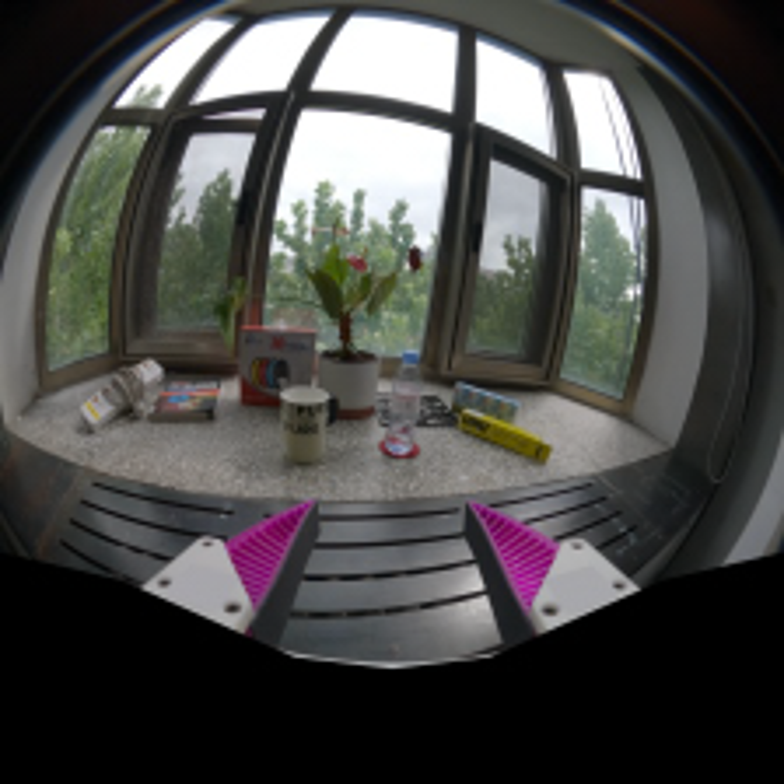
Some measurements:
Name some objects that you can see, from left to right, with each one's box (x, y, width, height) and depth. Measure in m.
- book: [147, 382, 73, 42]; 0.677 m
- potted plant: [214, 276, 34, 81]; 0.650 m
- red box: [238, 326, 77, 80]; 0.758 m
- white mug: [280, 385, 60, 77]; 0.527 m
- potted plant: [304, 220, 120, 200]; 0.803 m
- clear plastic bottle: [385, 350, 39, 108]; 0.597 m
- light blue pack: [452, 382, 66, 42]; 0.901 m
- yellow box: [458, 410, 95, 52]; 0.715 m

